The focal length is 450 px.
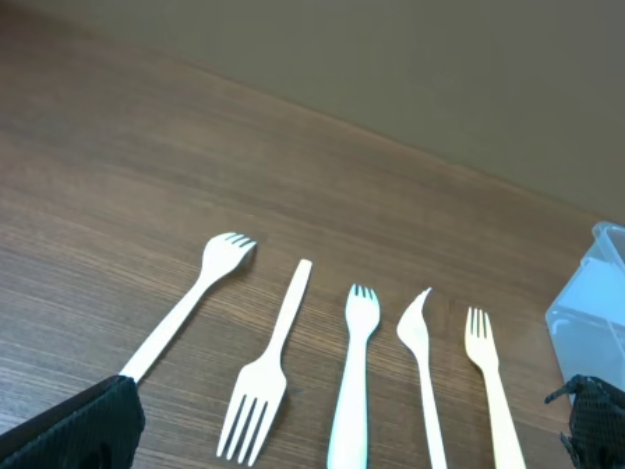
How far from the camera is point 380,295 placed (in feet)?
1.186

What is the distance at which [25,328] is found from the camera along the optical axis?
26.8cm

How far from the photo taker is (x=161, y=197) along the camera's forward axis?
0.391m

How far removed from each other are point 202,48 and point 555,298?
1.725 feet

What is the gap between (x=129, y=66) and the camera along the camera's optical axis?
0.572 m

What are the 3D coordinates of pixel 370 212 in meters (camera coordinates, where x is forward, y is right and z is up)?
(0.454, 0.059, 0.022)

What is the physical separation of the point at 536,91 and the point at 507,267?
0.243m

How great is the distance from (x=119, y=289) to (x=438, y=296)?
24.4 centimetres

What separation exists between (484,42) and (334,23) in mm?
183

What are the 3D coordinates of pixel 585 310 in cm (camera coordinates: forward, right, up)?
(34.2, 21.9, -6.1)

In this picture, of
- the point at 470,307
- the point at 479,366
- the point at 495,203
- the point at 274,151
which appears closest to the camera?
the point at 479,366

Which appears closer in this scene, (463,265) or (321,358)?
(321,358)

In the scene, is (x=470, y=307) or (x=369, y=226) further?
(x=369, y=226)

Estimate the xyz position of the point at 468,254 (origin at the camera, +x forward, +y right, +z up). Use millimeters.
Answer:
(439, 155, -20)

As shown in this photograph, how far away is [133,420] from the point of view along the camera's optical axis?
97 mm

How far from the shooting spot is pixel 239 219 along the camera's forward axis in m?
0.393

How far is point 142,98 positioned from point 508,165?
0.461 meters

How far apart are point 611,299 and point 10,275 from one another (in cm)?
40.3

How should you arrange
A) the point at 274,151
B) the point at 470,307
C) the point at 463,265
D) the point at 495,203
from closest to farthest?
the point at 470,307 < the point at 463,265 < the point at 274,151 < the point at 495,203

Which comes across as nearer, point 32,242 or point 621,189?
point 32,242

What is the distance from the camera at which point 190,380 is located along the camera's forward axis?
266 mm

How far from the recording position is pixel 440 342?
33.7cm

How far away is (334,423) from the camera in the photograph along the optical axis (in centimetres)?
26.4
